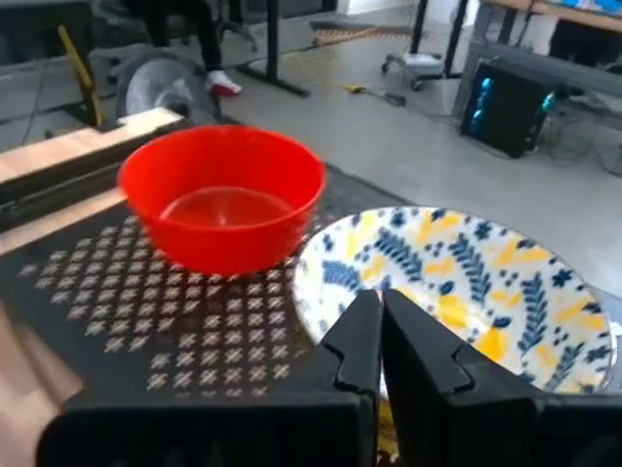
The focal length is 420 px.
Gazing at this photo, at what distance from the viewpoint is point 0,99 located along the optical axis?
9.258 ft

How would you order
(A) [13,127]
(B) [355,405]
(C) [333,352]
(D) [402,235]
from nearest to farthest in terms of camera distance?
1. (B) [355,405]
2. (C) [333,352]
3. (D) [402,235]
4. (A) [13,127]

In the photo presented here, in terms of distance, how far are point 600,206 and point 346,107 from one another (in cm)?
193.6

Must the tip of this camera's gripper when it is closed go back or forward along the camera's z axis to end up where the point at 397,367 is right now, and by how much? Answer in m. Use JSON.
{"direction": "back", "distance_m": 0.027}

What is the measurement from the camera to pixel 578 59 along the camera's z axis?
2674mm

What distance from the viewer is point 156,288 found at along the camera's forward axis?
24.5 centimetres

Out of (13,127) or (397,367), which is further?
(13,127)

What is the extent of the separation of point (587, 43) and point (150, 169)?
3.250 metres

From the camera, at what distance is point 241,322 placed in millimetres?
230

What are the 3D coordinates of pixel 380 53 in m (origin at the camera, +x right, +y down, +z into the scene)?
(0.765, -1.965, 4.550)

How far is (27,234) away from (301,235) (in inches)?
15.89

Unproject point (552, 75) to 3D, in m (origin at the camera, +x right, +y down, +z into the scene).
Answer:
(1.598, -1.042, 2.646)

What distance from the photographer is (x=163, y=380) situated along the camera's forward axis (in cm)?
20.1

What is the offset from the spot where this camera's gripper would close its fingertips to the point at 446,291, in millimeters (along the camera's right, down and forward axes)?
(46, 9, 90)

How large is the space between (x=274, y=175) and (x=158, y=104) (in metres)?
1.916

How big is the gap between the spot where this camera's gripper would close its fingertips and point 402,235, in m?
0.104

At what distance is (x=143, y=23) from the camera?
11.281 feet

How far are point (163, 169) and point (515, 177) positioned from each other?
102.65 inches

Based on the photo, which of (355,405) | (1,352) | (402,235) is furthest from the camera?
(1,352)

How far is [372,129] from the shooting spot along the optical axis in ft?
9.918

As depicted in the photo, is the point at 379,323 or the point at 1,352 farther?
the point at 1,352

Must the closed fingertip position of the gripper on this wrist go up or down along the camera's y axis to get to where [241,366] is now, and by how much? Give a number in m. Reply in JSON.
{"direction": "down", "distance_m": 0.046}

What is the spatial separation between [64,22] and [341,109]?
254.5 centimetres

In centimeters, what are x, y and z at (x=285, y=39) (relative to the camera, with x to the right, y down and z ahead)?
(-26.6, -210.7, 459.9)

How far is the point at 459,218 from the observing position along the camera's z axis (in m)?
0.201

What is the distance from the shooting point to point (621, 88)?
7.836 feet

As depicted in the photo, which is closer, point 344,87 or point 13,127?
point 13,127
